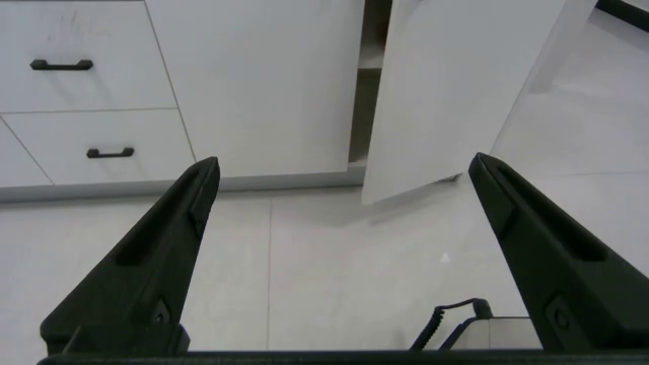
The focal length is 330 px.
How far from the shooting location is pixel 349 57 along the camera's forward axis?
0.66 metres

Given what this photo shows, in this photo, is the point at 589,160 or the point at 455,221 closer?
the point at 455,221

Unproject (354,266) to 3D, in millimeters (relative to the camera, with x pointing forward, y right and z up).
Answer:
(815, 76, -186)

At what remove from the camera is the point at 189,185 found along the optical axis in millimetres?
105

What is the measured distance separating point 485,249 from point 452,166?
9.09 inches

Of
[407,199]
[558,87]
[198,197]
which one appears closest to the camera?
[198,197]

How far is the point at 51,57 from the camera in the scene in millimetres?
630

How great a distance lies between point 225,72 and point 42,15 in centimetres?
31.8

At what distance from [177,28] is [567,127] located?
52.28 inches

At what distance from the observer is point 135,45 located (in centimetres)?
62.4

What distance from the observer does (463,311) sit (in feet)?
2.43

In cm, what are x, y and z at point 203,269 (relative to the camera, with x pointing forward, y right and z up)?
(80.2, -29.0, -19.1)

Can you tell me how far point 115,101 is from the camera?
70.2 centimetres

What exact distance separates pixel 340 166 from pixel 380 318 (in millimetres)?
378

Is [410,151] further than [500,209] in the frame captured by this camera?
Yes

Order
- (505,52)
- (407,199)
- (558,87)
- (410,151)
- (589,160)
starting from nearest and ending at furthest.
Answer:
1. (505,52)
2. (410,151)
3. (407,199)
4. (589,160)
5. (558,87)

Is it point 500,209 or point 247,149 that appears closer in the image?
point 500,209

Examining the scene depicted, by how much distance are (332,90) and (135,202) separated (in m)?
0.65

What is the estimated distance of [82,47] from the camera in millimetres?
622

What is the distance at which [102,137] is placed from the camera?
76.2 cm

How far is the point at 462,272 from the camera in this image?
0.81m

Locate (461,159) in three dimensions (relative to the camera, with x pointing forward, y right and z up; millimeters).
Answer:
(880, 369, 82)

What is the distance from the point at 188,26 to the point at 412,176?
618 mm
